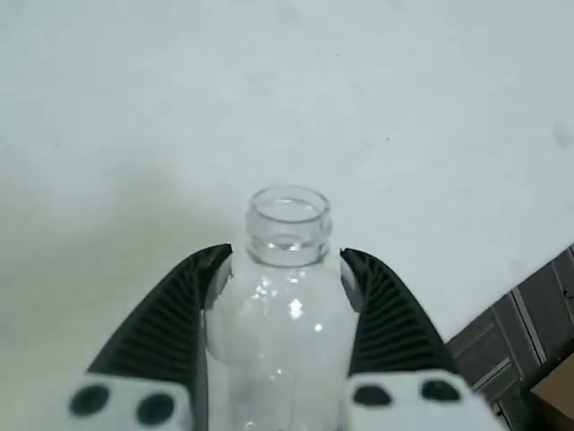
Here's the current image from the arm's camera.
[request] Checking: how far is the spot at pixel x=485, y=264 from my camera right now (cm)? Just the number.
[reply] 20.3
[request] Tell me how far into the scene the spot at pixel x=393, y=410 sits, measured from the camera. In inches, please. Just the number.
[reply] 2.9
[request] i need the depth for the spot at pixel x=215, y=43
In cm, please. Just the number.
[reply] 15.0
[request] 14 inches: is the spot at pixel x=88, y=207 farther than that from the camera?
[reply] No.
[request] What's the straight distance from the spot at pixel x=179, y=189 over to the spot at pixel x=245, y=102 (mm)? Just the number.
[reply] 42
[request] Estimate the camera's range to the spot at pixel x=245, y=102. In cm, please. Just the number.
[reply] 15.7
